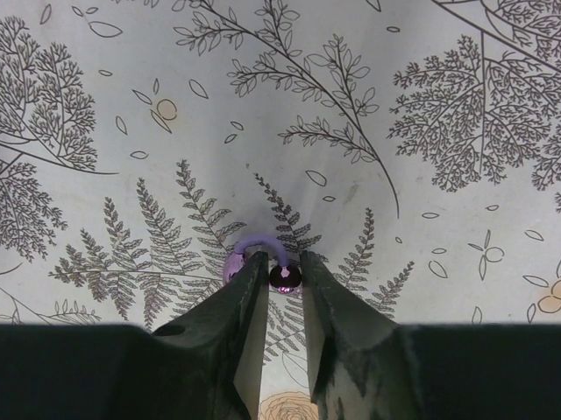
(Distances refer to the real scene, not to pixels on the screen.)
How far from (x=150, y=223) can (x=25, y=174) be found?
54 mm

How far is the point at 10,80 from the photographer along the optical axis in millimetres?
140

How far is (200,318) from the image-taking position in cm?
8.4

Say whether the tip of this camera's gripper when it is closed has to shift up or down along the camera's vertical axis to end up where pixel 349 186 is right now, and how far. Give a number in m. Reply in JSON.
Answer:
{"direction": "up", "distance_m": 0.028}

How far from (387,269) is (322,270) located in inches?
1.59

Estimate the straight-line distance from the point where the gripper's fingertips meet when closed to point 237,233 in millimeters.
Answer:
22

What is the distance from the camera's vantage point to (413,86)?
0.398ft

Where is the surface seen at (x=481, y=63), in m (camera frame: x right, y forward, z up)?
(0.062, 0.116, 0.045)

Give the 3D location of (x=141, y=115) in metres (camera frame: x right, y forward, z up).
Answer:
(-0.050, 0.138, 0.034)

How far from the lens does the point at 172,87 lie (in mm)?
133

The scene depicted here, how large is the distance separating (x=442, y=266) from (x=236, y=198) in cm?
8.4

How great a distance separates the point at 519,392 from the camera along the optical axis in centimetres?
3.0

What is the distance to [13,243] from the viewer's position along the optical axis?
170 mm

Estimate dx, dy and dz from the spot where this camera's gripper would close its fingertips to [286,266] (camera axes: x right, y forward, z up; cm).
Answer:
(0.1, 0.0, -0.2)

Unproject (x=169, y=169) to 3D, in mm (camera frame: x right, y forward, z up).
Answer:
(-42, 145, 15)

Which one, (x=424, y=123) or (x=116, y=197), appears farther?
(x=116, y=197)

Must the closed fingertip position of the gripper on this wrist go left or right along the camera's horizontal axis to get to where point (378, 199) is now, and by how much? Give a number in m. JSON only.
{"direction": "right", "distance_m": 0.034}

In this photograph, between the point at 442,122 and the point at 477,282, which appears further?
the point at 477,282

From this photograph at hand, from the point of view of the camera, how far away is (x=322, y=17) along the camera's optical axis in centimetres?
11.7

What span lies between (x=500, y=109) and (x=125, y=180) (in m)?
0.136

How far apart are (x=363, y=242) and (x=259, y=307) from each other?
0.174 feet

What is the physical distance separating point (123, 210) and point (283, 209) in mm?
66

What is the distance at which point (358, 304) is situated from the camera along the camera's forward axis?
3.64 inches

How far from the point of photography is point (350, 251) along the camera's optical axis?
14.8 cm

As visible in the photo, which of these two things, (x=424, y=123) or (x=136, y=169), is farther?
(x=136, y=169)
